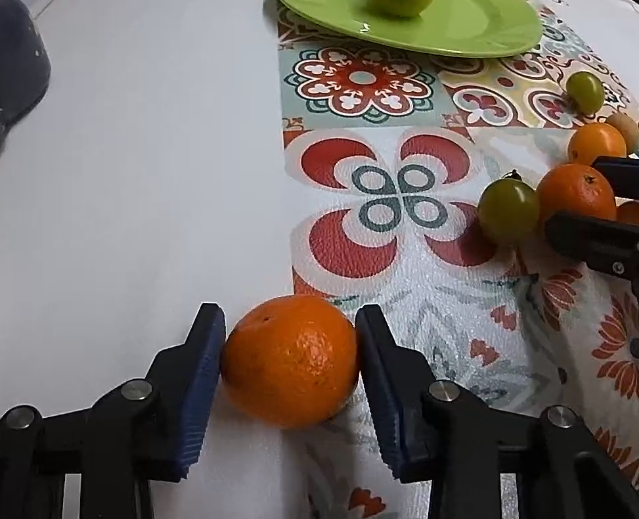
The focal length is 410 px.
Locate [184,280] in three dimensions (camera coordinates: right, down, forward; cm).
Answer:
(-5.2, 0.9, 15.1)

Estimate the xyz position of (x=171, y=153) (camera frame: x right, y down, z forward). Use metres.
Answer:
(-0.073, -0.052, 0.187)

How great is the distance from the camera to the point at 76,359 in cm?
13.1

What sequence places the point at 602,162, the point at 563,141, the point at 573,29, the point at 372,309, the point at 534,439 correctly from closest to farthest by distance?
the point at 534,439
the point at 372,309
the point at 602,162
the point at 563,141
the point at 573,29

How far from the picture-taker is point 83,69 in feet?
0.76

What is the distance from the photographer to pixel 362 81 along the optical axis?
0.22 meters

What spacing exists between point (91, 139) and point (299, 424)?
0.609 feet

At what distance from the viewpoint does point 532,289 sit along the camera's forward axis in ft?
0.50

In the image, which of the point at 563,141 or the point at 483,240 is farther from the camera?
the point at 563,141

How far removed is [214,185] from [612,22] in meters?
0.51

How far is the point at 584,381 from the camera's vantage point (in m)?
0.13

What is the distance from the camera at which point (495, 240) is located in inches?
6.14

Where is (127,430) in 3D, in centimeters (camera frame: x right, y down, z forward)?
(-3.5, 3.3, 6.6)

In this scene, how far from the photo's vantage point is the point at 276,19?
26.2 cm

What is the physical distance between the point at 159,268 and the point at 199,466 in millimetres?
79

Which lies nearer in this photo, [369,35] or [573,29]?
[369,35]

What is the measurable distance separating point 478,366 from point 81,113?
0.25 m

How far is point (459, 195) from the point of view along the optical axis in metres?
0.18

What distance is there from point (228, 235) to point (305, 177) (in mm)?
44

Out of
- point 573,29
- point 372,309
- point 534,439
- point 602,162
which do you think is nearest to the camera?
point 534,439

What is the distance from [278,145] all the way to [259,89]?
50 millimetres

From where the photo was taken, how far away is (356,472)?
0.12m
